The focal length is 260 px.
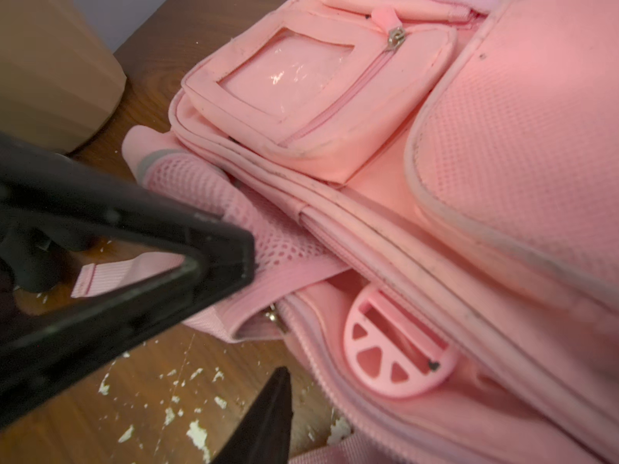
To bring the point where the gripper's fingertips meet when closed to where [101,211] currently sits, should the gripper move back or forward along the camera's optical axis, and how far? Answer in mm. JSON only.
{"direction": "back", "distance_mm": 27}

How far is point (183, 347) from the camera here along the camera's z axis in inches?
7.69

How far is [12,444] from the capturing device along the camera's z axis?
0.630 ft

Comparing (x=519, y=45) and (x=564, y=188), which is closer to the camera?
(x=564, y=188)

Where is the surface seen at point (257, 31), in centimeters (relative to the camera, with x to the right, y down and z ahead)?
(-4.2, -15.3, 21.5)

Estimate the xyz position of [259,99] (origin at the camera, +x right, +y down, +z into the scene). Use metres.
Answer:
(-0.033, -0.082, 0.175)

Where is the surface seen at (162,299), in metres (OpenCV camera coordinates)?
(-0.044, 0.019, 0.079)

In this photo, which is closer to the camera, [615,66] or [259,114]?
[615,66]

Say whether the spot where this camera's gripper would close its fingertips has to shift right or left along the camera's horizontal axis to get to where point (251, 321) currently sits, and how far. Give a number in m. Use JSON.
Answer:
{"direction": "left", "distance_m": 0.027}

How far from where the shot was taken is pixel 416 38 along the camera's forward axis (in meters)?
0.15

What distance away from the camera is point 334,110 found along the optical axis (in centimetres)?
13.7

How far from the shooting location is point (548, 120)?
0.09 m

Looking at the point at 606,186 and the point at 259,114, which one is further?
the point at 259,114

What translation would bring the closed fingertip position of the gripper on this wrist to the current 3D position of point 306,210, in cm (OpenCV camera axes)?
(-0.5, -6.0, 1.8)

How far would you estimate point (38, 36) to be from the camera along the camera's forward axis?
10.42 inches

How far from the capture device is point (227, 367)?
0.591 feet

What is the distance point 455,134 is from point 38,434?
0.32 meters

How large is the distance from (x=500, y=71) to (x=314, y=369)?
0.14 meters

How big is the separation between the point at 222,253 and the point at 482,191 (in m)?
0.09

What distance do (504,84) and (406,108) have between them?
39mm

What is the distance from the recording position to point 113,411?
0.608 feet

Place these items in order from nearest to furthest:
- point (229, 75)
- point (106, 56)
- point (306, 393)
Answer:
point (306, 393) < point (229, 75) < point (106, 56)

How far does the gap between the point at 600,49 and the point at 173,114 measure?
22.5cm

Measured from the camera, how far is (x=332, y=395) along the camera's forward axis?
0.272 feet

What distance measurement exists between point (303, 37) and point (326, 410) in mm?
241

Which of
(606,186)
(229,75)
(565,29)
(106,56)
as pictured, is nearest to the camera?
(606,186)

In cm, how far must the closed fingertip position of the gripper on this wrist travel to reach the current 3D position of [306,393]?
7.5
